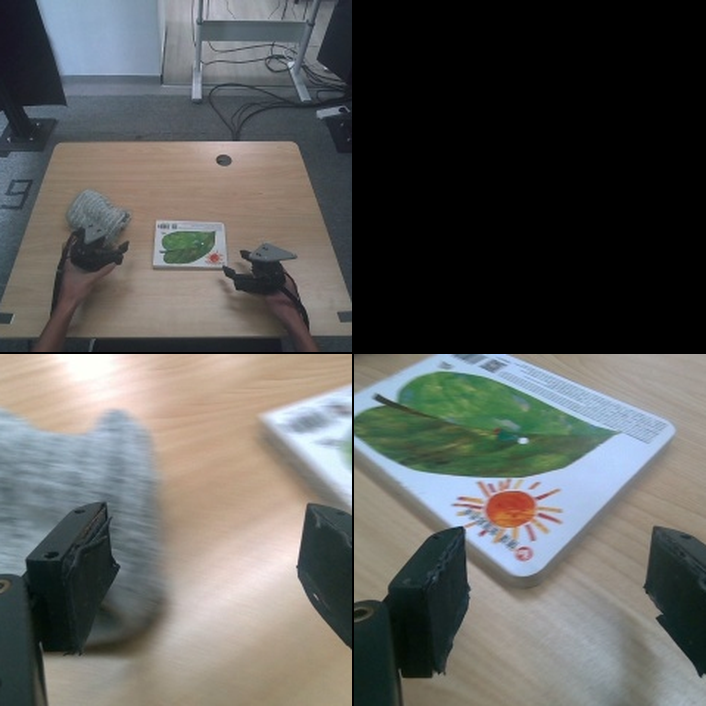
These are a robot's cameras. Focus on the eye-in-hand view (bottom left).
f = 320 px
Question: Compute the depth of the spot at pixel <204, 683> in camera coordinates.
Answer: 131 mm

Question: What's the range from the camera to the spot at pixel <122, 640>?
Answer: 141 mm

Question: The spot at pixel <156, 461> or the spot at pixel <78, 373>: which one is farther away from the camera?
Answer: The spot at pixel <78, 373>

